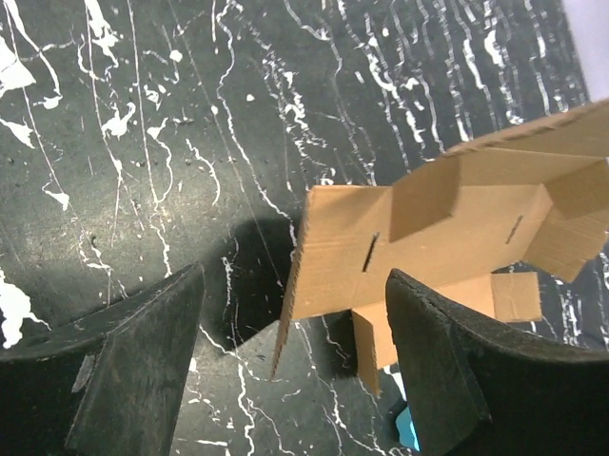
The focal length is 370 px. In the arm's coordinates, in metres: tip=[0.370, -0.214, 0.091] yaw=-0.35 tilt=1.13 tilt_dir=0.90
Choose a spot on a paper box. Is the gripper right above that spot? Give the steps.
Paper box: at (519, 194)
Going straight down, the gripper lands at: (220, 282)
Offset right in the picture ≈ 0.219 m
Offset up in the picture ≈ 0.070 m
Picture right, in the arm's axes = (cos(yaw), sin(yaw)) = (cos(-0.35), sin(-0.35)) = (0.939, -0.343)
Picture up, in the arm's axes = (-sin(yaw), cos(yaw)) = (0.343, 0.939)
Move = offset right · picture right + offset up · picture up = 0.219 · (0.939, -0.343) + 0.070 · (0.343, 0.939) = (0.230, -0.009) m
Goal = tip + move = (0.370, -0.214) + (0.230, -0.009) = (0.600, -0.223) m
Distance to move = √(0.230² + (-0.009)²) = 0.230 m
Lined up (within 0.02 m)? 0.230 ≥ 0.02, so no
